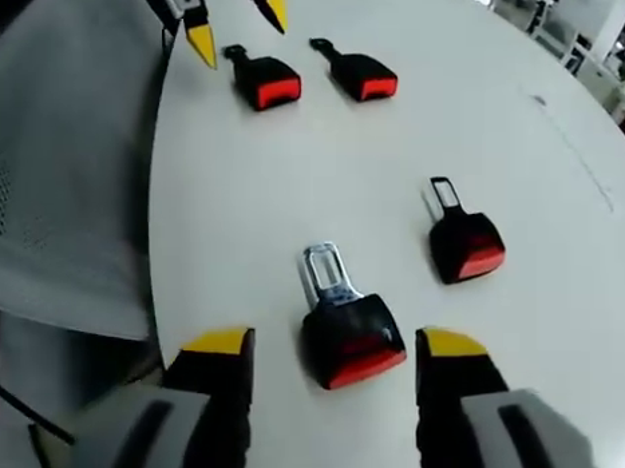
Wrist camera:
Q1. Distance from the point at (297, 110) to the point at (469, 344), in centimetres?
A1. Best guess: 24.0 centimetres.

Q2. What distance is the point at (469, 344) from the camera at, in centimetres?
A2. About 8.6 centimetres from the camera.

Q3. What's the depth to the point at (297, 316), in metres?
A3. Depth: 0.168 metres.

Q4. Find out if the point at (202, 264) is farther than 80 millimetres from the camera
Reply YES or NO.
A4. YES

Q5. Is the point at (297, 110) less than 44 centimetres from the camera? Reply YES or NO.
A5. YES

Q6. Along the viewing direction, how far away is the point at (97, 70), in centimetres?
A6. Approximately 18.1 centimetres.

